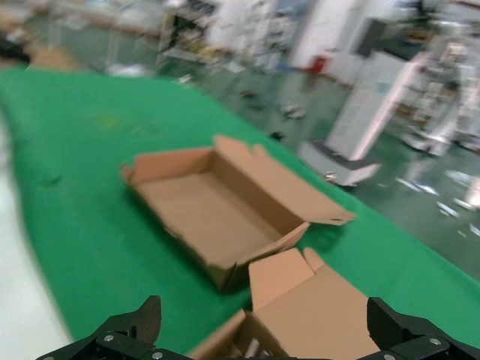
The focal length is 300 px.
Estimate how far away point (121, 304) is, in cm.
32.1
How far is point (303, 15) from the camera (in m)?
5.935
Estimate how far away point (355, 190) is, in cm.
280.9
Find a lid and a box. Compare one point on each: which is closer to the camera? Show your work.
Lid: pixel (292, 191), depth ≈ 61.8 cm
Box: pixel (237, 209), depth ≈ 54.3 cm
Comparison: 54.3 < 61.8
Closer to the camera: box
